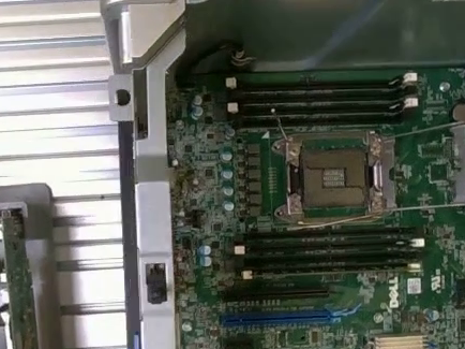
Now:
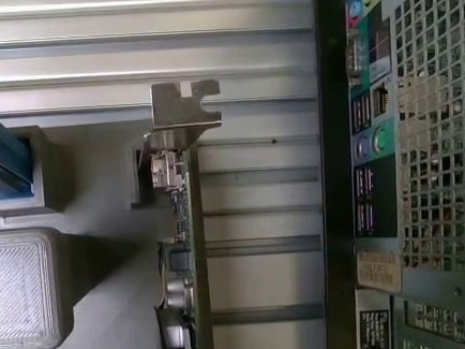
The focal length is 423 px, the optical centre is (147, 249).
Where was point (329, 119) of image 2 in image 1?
[127, 186]
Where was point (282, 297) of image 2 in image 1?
[107, 298]
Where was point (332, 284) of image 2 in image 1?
[130, 289]
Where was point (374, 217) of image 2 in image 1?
hidden
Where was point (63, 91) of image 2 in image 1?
out of view
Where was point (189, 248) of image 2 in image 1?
[7, 271]
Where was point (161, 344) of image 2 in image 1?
out of view
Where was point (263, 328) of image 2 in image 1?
[95, 317]
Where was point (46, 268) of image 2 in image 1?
out of view
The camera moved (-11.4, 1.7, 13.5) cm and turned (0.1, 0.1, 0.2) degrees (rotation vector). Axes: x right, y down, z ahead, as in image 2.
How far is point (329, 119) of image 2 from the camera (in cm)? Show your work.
Match in image 1: (127, 186)
Lens distortion: small
With the camera's turn undone = (127, 186) rotated by (-0.1, -0.1, -0.2) degrees = (126, 187)
Disparity in x = 126 - 329 = -203 px
Pixels from centre = 126 - 147 = -21 px
Depth = (focal length · move right - pixels from centre · move ahead) / disparity = (423 · (-11.4) - (-21) · 13.5) / (-203) = (-4822.2 - (-283.5)) / (-203) = -4538.7 / (-203) = 22.4 cm
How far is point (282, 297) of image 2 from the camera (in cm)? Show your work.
Match in image 1: (107, 298)
Lens distortion: small
With the camera's turn undone = (107, 298) rotated by (-0.1, -0.1, -0.2) degrees = (106, 299)
Disparity in x = 106 - 282 = -176 px
Pixels from centre = 106 - 147 = -41 px
Depth = (focal length · move right - pixels from centre · move ahead) / disparity = (423 · (-11.4) - (-41) · 13.5) / (-176) = (-4822.2 - (-553.5)) / (-176) = -4268.7 / (-176) = 24.3 cm
